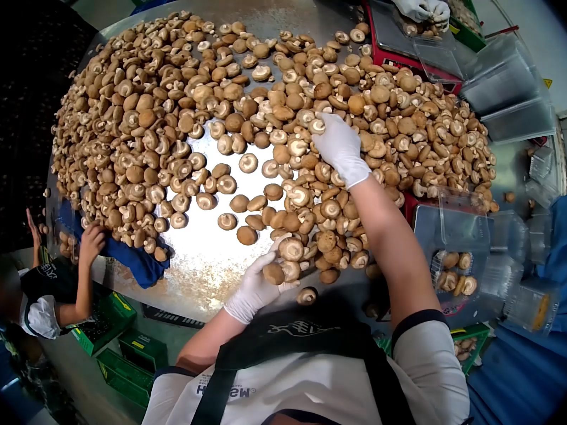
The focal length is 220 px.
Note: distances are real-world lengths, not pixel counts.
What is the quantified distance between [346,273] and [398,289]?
0.244 metres

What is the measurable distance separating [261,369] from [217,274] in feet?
1.036

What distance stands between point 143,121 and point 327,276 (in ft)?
1.785

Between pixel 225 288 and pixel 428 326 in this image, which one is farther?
pixel 225 288

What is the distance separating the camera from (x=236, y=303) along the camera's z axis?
376 millimetres

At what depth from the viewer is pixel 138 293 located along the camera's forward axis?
0.512 meters

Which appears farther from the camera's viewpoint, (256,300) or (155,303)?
(155,303)

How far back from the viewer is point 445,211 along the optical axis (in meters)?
0.371

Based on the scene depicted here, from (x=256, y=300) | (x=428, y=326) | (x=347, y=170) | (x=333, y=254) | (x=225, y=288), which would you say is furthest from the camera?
(x=225, y=288)

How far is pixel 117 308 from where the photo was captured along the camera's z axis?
1.311 metres

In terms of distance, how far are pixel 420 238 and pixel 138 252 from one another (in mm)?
674

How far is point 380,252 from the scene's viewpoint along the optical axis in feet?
1.028

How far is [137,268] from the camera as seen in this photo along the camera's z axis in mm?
454

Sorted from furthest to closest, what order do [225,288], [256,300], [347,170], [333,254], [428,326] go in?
[225,288] > [333,254] > [256,300] > [347,170] > [428,326]

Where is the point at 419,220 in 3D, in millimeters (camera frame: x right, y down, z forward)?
(280, 16, 385)

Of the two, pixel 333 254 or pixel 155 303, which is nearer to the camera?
pixel 333 254

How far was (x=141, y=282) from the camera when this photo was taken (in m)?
0.454

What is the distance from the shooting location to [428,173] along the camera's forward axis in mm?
402

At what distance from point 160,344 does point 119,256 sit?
1392mm

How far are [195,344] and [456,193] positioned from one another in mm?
691

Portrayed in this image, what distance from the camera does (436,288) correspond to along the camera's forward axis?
338mm

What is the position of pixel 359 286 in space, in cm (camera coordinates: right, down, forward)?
(20.5, 20.1, 53.9)

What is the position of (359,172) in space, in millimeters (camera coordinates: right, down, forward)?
(123, -65, 334)
